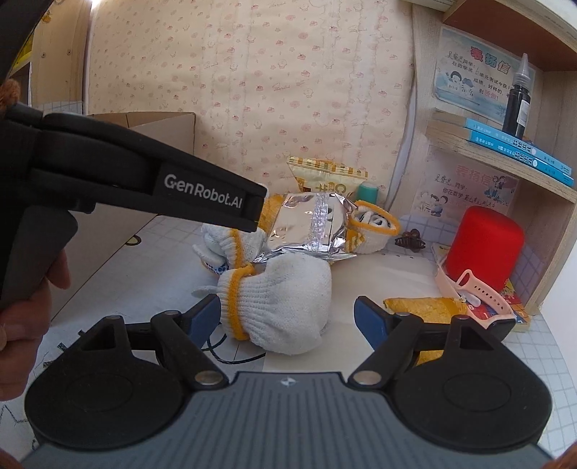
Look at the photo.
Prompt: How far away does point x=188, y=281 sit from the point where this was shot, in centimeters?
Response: Its depth is about 22.2 cm.

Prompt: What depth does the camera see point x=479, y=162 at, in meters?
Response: Looks like 0.265 m.

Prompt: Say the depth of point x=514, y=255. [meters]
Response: The camera is 0.195 m from point x=514, y=255.

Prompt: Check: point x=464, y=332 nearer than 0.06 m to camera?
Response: No.

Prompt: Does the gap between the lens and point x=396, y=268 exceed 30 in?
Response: No.

